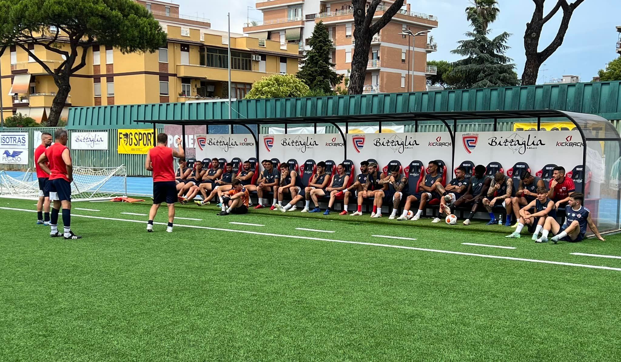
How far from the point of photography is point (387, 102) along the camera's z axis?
835 inches

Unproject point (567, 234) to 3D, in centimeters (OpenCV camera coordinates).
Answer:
(438, 92, 1019)

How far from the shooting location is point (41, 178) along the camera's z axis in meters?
12.2

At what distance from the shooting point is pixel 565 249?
9.52 meters

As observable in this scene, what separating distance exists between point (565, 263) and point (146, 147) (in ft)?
60.6

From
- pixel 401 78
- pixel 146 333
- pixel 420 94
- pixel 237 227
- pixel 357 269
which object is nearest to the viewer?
pixel 146 333

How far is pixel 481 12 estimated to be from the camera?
57.7 meters

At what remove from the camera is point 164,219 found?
13523 mm

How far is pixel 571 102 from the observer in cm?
1788

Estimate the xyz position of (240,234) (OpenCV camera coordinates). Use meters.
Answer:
(-1.32, 1.00, 11.18)

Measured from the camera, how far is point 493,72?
51438 mm

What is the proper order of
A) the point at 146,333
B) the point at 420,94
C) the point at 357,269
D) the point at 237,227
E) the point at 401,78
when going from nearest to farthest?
the point at 146,333 → the point at 357,269 → the point at 237,227 → the point at 420,94 → the point at 401,78

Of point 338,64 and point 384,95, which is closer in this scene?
point 384,95

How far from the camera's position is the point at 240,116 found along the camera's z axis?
25.3m

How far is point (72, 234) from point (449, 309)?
7.22m

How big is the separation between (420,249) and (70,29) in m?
35.7

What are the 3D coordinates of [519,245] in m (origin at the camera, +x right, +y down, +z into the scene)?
(3.46, 1.07, 9.91)

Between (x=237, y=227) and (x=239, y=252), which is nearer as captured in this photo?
(x=239, y=252)

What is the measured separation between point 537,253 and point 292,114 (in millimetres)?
15213

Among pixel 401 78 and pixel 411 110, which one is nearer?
pixel 411 110

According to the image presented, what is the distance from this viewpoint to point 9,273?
25.0ft

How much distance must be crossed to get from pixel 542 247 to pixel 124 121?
22.7m

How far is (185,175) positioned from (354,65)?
9.83m
